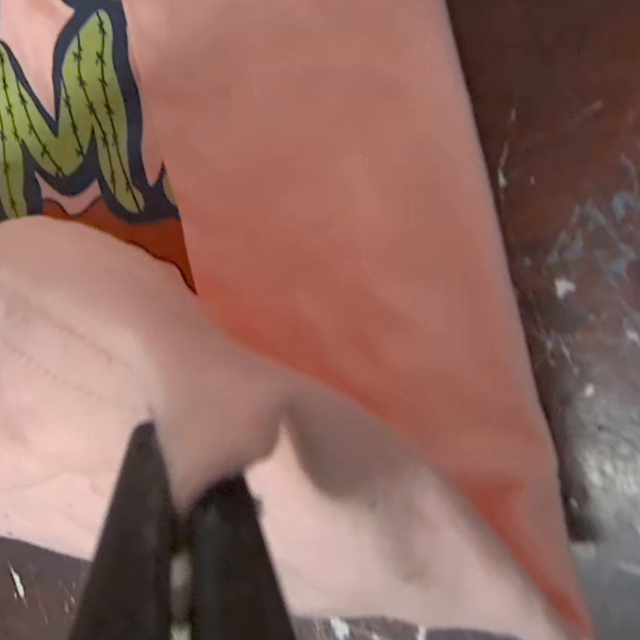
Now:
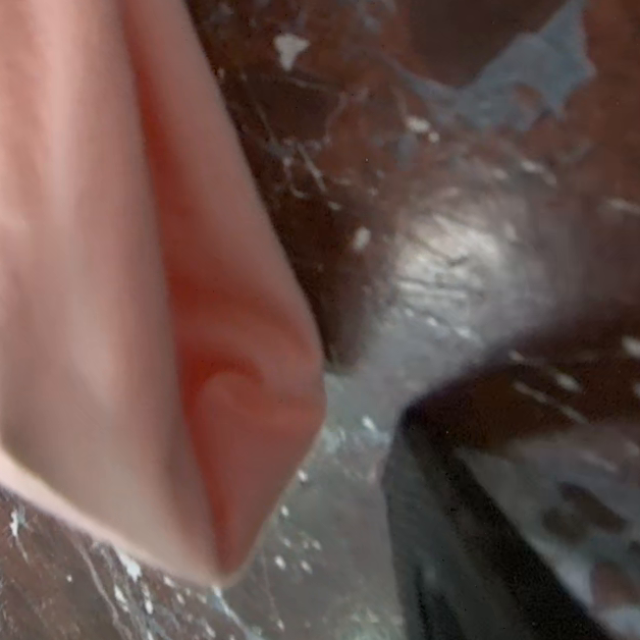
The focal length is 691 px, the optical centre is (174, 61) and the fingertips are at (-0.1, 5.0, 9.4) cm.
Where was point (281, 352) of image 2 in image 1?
[545, 487]
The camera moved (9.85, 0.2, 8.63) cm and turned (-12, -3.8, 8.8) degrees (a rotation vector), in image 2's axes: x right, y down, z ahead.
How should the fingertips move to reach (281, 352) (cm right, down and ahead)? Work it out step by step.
Same point in image 1: (545, 487)
Lens distortion: small
Without the rotation = (545, 487) rotated by (12, 3.8, -8.8) degrees = (617, 261)
Parallax in x = 617 - 281 = 336 px
Pixels from centre = 617 - 174 = 443 px
Depth = (focal length × move right - pixels from centre × move ahead) / parallax = (691 × 9.85 - 443 × 8.63) / 336 = (6806.35 - 3823.09) / 336 = 2983.26 / 336 = 8.9 cm
Right of the camera ≈ 1.4 cm
Down from the camera ≈ 3.5 cm
From the fingertips = (right, down, depth) - fingertips = (1.4, 3.5, 8.9) - (-0.1, 5.0, 9.4) = (1.5, -1.5, -0.5) cm
Would the fingertips close on that exact spot? maybe
